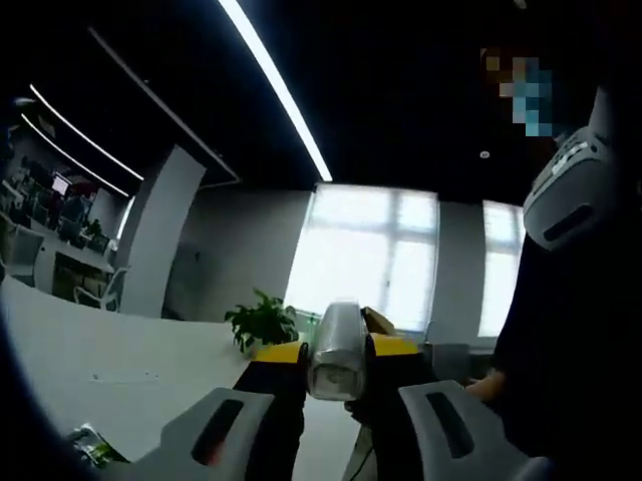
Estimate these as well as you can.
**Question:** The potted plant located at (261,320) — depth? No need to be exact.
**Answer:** 95 centimeters.

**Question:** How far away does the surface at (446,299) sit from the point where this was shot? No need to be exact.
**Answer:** 203 centimeters.

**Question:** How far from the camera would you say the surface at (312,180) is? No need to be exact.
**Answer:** 305 centimeters.

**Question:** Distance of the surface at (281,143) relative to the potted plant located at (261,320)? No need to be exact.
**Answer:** 232 centimeters.

